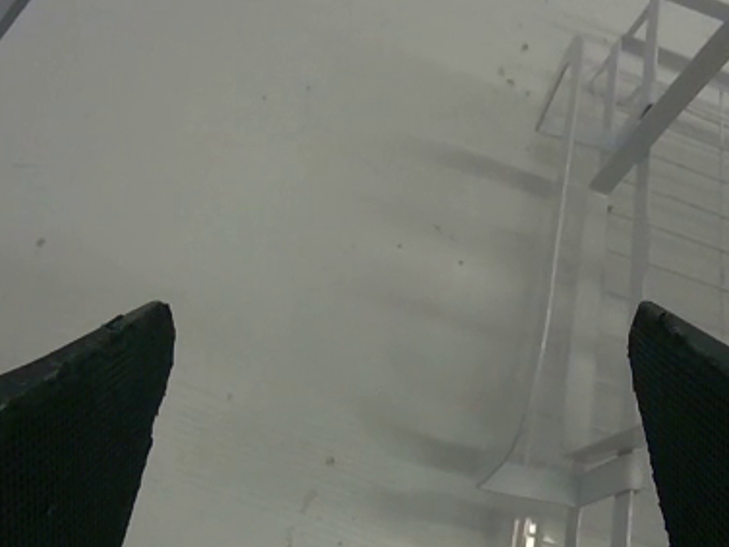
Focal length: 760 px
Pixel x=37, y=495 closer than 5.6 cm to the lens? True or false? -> false
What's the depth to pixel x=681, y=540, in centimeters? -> About 11.8 cm from the camera.
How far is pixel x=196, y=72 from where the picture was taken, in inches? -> Roughly 19.0 in from the viewpoint.
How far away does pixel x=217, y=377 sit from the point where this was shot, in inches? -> It's 16.1 in away.
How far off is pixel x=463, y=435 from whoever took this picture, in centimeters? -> That's 41.8 cm.
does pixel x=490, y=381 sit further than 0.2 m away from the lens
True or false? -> true
